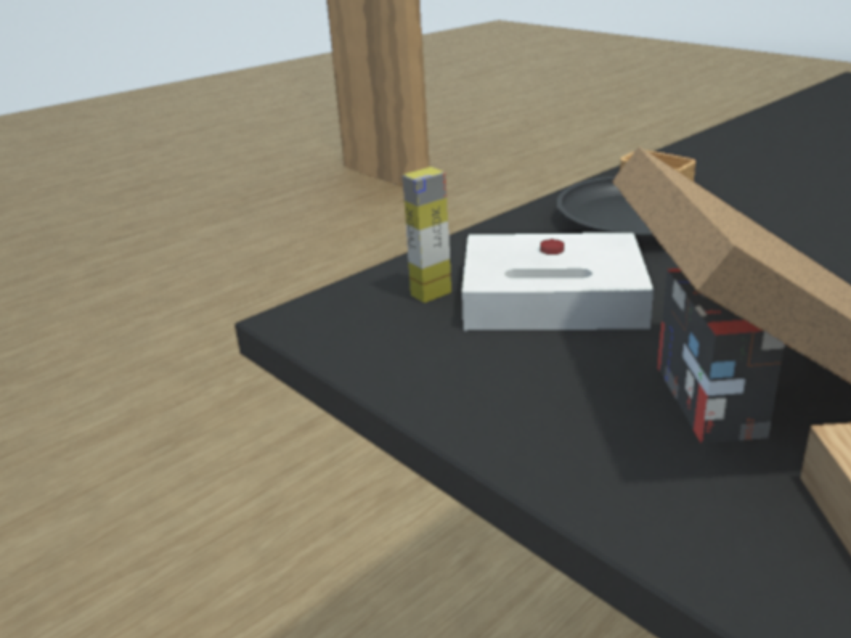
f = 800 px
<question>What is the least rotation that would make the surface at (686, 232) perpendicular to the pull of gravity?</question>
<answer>55 degrees</answer>
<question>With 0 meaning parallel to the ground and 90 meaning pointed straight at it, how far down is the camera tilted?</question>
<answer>29 degrees</answer>
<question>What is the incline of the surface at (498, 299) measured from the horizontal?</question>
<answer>88 degrees</answer>
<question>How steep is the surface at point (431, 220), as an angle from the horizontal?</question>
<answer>90 degrees</answer>
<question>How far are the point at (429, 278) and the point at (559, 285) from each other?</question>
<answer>10.4cm</answer>
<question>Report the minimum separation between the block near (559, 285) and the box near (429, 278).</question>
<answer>1.3cm</answer>
